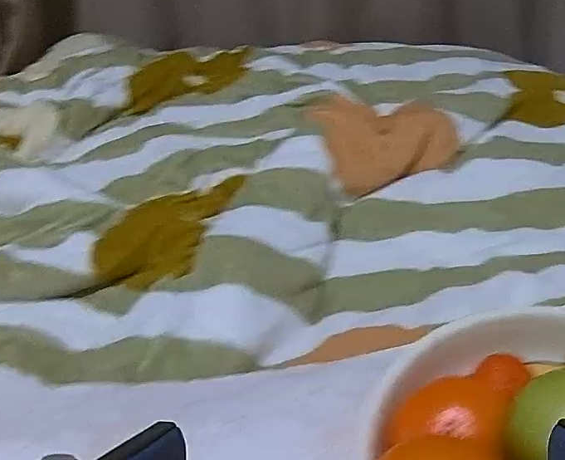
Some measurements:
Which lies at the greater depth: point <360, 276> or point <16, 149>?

point <16, 149>

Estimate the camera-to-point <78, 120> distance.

around 98.5 centimetres

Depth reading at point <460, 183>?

around 80.7 centimetres

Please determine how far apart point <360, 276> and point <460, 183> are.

around 22.3 centimetres

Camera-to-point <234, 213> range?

around 70.3 centimetres

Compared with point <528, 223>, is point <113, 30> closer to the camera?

no

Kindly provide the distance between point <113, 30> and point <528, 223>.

around 98.1 centimetres

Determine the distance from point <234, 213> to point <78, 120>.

around 43.5 centimetres

